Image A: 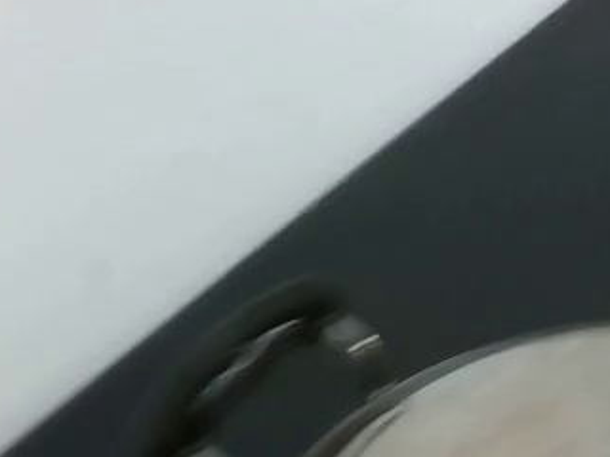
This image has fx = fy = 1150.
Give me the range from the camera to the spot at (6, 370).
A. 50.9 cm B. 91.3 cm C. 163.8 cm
A
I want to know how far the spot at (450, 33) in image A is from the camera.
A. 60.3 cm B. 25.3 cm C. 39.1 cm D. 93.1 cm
A
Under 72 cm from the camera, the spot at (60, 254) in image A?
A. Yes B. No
A
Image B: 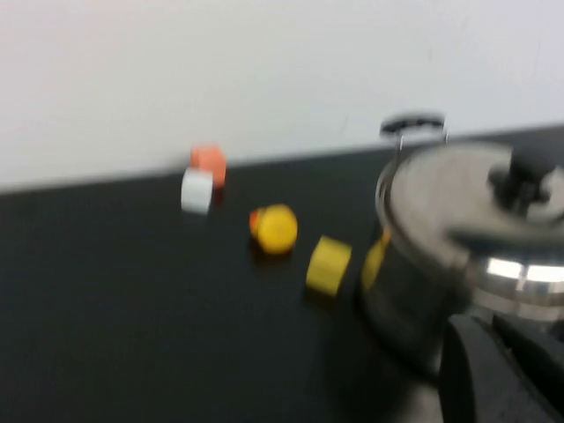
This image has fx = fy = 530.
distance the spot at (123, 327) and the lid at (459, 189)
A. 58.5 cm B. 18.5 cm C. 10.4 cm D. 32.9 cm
D
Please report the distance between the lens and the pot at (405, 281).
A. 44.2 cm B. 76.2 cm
A
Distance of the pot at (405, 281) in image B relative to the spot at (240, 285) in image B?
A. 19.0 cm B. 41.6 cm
A
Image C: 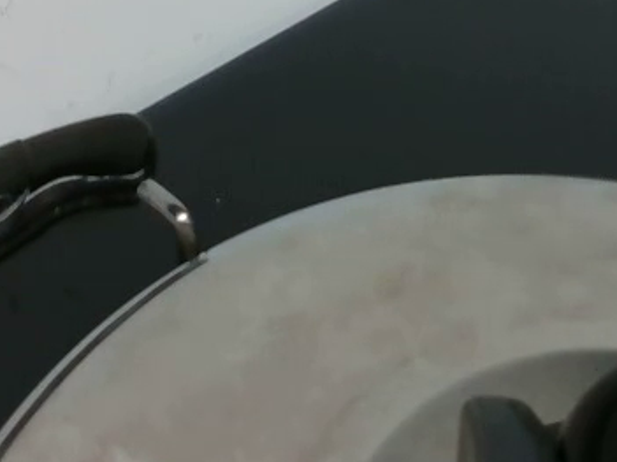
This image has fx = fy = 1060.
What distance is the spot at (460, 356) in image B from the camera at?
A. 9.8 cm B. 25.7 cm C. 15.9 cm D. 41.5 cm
A
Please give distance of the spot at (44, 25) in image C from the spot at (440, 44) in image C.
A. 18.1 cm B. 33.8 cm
A
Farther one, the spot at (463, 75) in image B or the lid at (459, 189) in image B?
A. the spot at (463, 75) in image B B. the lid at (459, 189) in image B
A
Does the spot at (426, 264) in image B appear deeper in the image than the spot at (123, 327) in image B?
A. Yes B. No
B
